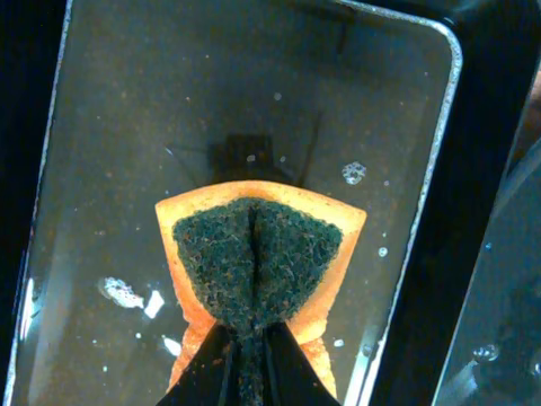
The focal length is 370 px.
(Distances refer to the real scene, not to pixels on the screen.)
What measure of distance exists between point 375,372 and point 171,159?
0.140 m

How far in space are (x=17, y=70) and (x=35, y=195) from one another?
54mm

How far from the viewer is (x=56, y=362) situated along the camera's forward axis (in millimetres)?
167

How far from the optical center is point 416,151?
0.169 metres

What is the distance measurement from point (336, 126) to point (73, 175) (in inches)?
4.66

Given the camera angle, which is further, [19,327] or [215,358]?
[19,327]

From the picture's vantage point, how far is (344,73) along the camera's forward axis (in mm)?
162

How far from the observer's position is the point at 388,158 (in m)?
0.169

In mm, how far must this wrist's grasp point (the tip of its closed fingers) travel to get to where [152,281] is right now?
86

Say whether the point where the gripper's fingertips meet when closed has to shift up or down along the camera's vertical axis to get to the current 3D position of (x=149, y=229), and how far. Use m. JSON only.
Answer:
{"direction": "up", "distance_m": 0.022}

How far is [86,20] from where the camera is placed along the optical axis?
14.8 centimetres

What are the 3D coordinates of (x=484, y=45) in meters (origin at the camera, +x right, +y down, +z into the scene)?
(0.087, -0.064, 0.153)

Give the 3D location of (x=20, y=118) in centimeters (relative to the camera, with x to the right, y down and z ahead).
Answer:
(-9.7, -3.3, 13.6)

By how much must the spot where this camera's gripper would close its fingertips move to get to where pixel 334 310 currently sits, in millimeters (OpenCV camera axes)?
(37, 17, 81)

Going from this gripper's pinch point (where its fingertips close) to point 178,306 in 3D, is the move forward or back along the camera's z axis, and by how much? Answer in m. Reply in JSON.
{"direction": "forward", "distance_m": 0.074}

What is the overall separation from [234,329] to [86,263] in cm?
11.1

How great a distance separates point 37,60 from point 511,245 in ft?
0.732

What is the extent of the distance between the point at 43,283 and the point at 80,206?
0.040 m

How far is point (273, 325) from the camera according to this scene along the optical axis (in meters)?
0.084

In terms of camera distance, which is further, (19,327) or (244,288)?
(19,327)

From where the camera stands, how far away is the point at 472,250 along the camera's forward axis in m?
0.142

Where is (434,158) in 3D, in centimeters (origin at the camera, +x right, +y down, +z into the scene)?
(7.4, -2.0, 17.0)

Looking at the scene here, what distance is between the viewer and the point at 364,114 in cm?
16.5

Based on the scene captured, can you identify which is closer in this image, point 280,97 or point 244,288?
point 244,288

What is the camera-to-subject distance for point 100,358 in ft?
0.553
